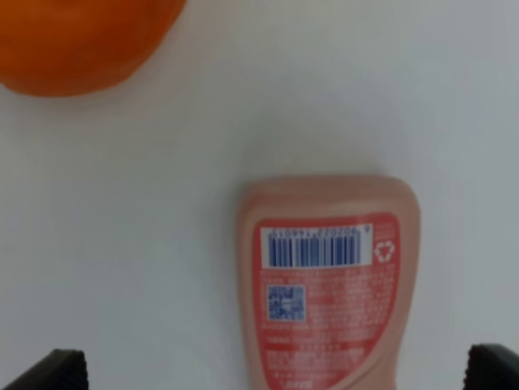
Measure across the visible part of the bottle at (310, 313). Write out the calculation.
Physical size ~ 4.7 cm
Edge pixels: (242, 313), (407, 313)
Size in the image = 407 - 242 = 165 px
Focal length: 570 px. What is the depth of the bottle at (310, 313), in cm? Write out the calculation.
Depth = focal length * physical size / size in the image = 570 * 4.7 / 165 = 16.2 cm
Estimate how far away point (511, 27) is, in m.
0.171
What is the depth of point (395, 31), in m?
0.171
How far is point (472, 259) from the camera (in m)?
0.191
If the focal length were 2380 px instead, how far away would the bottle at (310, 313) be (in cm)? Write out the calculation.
Depth = focal length * physical size / size in the image = 2380 * 4.7 / 165 = 67.8 cm
